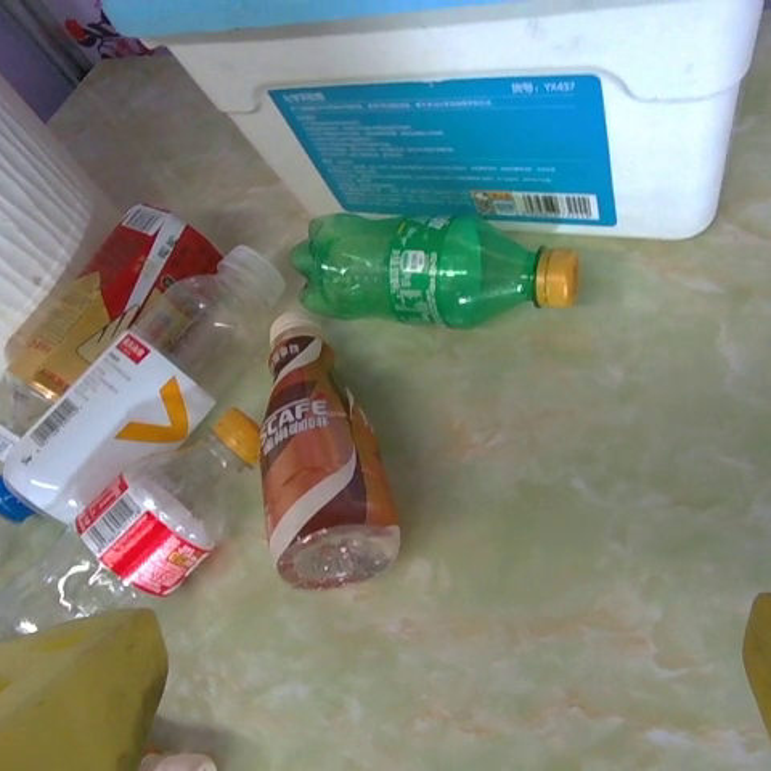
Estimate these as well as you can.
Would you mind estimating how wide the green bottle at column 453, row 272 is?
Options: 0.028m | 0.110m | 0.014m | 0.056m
0.056m
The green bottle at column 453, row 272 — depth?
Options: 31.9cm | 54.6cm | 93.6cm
31.9cm
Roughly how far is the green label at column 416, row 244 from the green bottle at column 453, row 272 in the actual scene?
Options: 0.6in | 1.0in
1.0in
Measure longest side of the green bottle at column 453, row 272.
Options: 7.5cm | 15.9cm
15.9cm
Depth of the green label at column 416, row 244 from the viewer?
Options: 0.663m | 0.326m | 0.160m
0.326m
